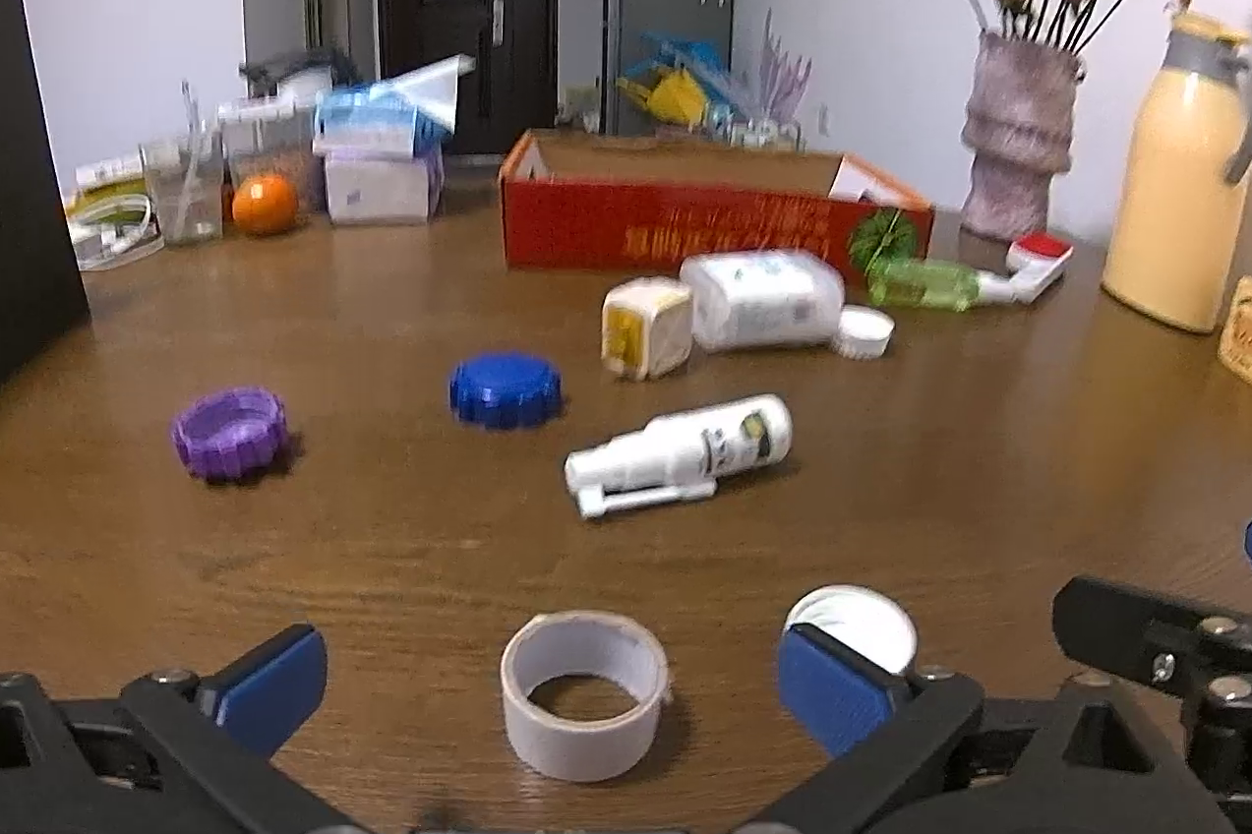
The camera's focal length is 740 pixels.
Would turning the camera right swing it toward or away from the pink vase?
toward
If someone at the camera is told to take the leftmost of the two, which do they pick, the pink vase or the cap at 496,391?
the cap
Sweeping a ruler's edge bottom-to-top across the picture, which object does it meet first, the cap at 496,391 or the pink vase?
the cap
Trimming the image upward from its lower edge, which of the cap at 496,391 or the pink vase is the first to be trimmed off?
the cap
